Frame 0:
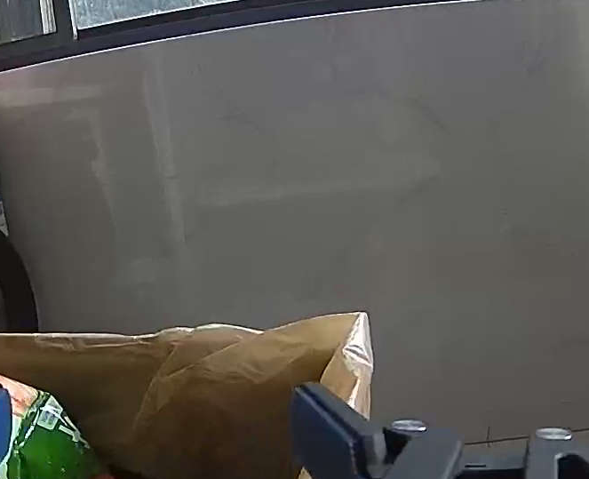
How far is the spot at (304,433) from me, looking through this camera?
0.4 feet
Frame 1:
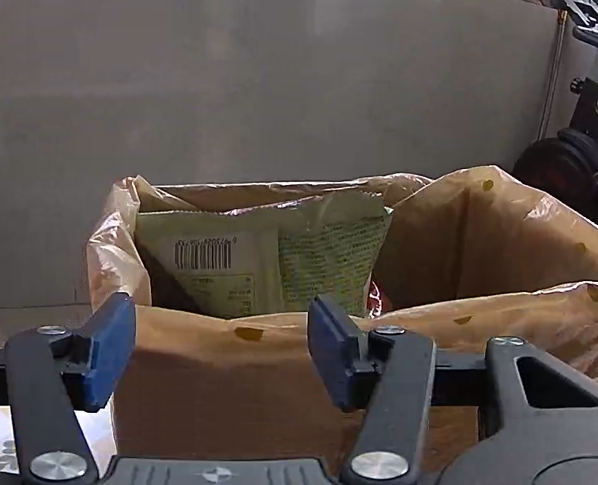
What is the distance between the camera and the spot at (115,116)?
4.4 feet
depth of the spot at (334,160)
5.4 feet
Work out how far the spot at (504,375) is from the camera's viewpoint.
0.3 feet
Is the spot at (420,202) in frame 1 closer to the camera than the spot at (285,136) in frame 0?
Yep
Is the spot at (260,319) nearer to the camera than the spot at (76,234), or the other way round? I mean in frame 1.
The spot at (260,319)
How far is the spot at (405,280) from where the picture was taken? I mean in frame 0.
4.7 feet
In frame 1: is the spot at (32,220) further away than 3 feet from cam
Yep
